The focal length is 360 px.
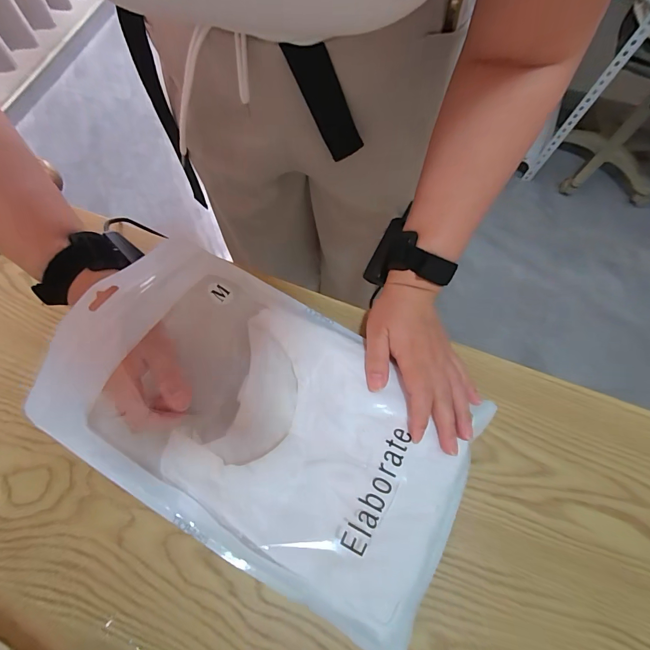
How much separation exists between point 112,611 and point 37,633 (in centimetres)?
6.0

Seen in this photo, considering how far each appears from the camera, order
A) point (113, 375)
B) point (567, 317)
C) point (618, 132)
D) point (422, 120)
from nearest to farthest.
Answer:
1. point (113, 375)
2. point (422, 120)
3. point (567, 317)
4. point (618, 132)

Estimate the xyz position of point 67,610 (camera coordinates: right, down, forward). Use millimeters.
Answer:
(-211, 234, 257)

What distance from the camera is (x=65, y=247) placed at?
27.2 centimetres

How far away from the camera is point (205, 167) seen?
1.604 ft

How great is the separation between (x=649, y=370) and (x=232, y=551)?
60.02 inches

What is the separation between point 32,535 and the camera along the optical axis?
27.8cm

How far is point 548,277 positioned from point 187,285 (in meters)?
1.359

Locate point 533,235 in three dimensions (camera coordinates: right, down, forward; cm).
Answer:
(76.5, -31.7, 142.6)

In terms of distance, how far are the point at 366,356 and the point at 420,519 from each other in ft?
0.472

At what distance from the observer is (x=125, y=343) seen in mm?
265

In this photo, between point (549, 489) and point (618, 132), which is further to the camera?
point (618, 132)

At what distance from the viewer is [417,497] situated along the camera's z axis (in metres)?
0.290

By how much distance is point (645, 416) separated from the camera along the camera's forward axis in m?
0.360

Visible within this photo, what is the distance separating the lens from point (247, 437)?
11.72 inches

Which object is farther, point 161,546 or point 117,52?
point 117,52

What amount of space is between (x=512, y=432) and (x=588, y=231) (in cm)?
140.3

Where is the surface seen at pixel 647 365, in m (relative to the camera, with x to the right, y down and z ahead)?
(1.073, 0.148, 1.275)

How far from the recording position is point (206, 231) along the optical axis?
4.355 feet

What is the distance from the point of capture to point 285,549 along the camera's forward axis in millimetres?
268

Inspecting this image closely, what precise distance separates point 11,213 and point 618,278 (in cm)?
157.1

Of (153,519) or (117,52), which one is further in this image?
(117,52)

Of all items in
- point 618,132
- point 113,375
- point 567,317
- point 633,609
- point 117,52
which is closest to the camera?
point 113,375
